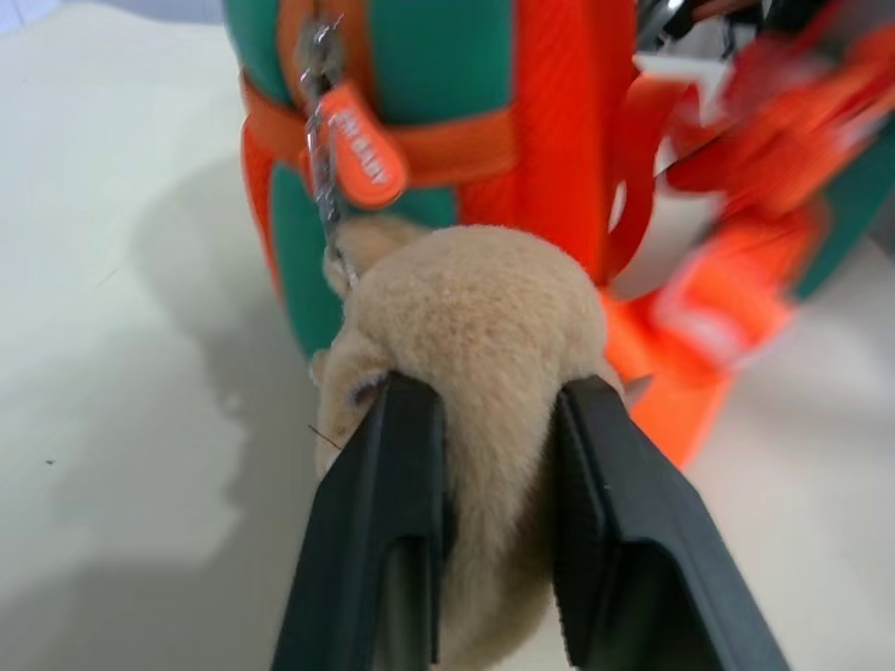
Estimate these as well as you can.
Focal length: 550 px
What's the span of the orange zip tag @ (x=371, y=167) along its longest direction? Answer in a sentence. It measures roughly 3 cm.
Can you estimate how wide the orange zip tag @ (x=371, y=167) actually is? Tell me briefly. Probably around 1 cm.
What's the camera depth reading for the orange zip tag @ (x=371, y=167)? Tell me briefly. 11 cm.
